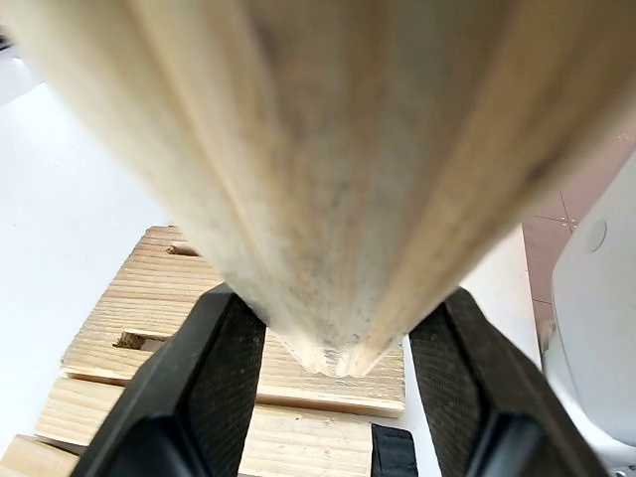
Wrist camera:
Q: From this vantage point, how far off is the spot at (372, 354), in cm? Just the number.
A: 8.6
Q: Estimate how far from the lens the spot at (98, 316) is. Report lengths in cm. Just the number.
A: 22.5
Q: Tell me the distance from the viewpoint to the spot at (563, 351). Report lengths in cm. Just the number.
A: 22.4
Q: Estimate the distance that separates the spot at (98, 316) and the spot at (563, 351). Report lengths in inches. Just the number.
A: 13.7
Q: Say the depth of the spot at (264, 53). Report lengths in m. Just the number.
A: 0.035
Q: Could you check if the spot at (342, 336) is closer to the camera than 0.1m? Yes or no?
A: Yes.
